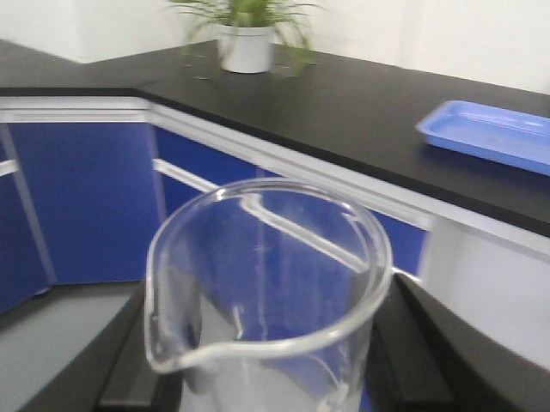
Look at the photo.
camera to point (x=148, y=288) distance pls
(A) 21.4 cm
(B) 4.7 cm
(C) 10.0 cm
(C) 10.0 cm
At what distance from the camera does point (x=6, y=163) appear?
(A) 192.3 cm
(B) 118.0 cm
(B) 118.0 cm
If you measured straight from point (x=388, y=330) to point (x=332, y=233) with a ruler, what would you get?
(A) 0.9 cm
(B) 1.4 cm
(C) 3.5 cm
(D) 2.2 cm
(C) 3.5 cm
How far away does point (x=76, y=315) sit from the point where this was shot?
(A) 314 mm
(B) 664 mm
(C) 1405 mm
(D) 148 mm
(C) 1405 mm
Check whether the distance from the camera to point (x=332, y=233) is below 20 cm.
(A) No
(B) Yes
(B) Yes
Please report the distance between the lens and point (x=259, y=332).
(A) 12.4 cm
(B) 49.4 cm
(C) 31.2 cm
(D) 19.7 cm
(A) 12.4 cm
